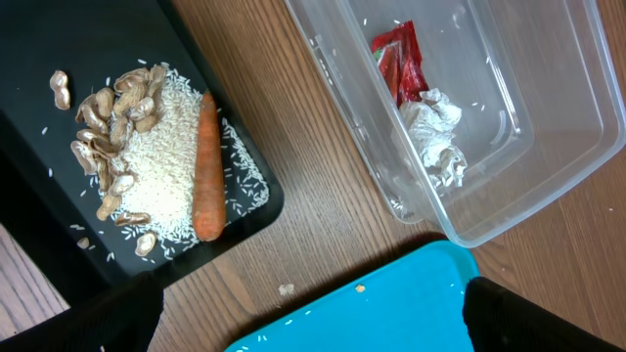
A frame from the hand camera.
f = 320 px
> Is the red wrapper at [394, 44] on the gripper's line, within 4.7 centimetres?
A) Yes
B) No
B
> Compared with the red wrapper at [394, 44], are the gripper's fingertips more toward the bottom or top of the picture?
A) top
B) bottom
B
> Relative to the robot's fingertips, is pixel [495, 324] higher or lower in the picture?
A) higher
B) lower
B
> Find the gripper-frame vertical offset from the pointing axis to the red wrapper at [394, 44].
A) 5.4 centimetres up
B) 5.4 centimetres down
A
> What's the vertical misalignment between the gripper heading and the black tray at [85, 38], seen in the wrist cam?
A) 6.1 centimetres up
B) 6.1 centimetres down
A
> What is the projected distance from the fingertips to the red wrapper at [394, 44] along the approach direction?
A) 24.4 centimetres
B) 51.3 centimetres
A
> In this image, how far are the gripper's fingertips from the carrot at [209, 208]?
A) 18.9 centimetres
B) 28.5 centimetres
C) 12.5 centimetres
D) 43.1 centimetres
A
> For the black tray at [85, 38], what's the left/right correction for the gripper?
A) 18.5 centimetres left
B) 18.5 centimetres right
A
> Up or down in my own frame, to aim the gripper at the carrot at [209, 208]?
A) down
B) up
A
